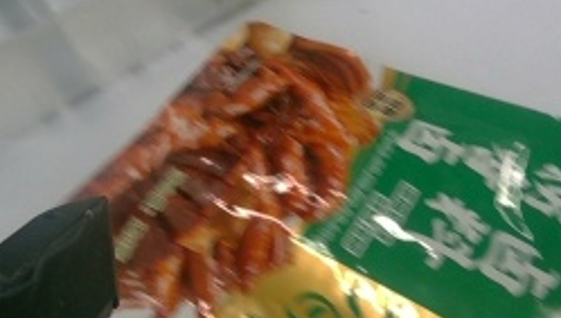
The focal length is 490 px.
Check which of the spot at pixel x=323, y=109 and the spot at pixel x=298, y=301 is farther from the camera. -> The spot at pixel x=323, y=109 is further.
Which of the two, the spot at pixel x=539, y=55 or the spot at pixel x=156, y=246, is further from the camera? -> It would be the spot at pixel x=539, y=55.
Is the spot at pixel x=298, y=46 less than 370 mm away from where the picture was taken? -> Yes
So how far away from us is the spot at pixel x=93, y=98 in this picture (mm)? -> 254 mm or so.
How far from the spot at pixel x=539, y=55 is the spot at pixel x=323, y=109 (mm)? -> Close to 115 mm.
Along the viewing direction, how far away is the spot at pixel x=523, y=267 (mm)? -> That's 162 mm.
